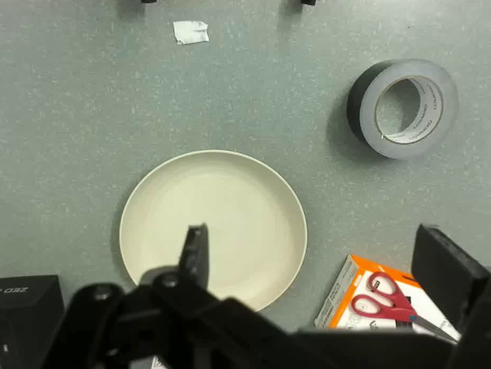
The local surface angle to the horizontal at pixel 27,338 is 4°.
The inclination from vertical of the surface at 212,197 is 89°.
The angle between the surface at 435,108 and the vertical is 5°.
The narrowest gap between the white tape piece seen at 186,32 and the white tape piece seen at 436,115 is 0.185 metres.
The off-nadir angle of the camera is 18°.
